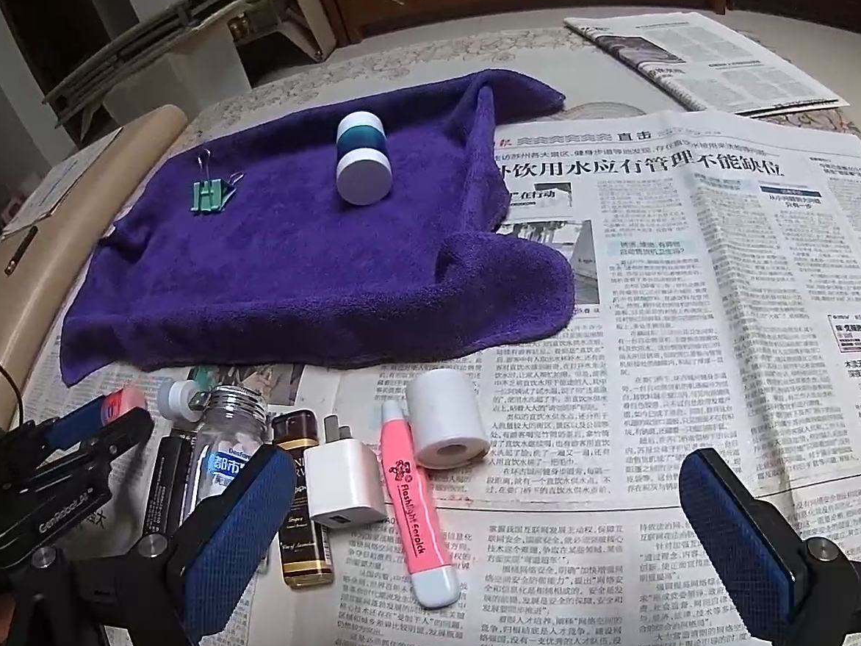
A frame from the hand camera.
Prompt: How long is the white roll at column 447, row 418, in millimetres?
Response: 40 mm

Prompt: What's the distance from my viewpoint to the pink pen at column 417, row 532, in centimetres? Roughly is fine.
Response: 15 cm

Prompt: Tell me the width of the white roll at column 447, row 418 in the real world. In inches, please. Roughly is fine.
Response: 1 in

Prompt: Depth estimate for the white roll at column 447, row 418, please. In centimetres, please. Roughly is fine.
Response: 16 cm

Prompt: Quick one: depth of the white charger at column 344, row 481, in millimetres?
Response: 156 mm

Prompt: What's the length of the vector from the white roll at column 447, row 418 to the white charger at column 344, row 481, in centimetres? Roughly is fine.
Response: 5 cm

